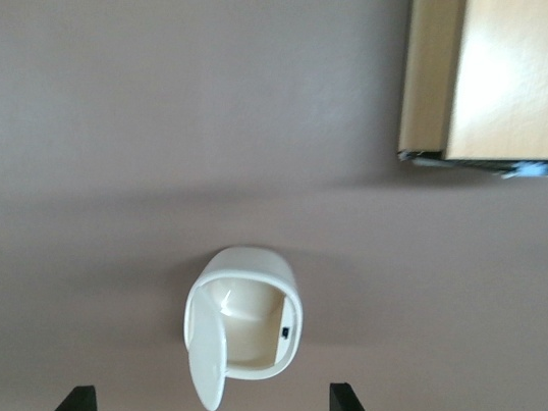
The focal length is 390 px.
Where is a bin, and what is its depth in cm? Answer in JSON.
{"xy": [245, 324], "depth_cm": 50.9}
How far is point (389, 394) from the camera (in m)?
0.596
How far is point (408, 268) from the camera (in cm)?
54.0
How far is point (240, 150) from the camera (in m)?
0.518
